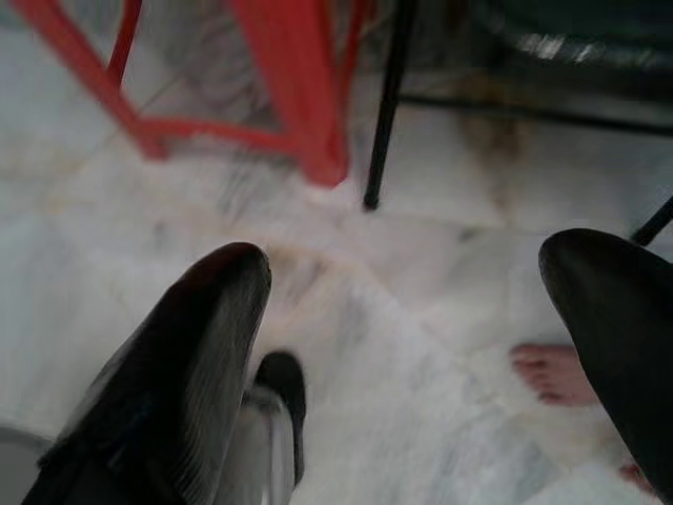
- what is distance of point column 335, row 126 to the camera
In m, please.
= 0.529
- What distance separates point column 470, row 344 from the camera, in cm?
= 61.8
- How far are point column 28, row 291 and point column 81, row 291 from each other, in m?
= 0.085
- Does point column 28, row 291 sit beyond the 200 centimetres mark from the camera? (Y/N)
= N
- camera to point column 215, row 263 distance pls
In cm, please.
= 8.7
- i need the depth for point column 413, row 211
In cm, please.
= 65.4
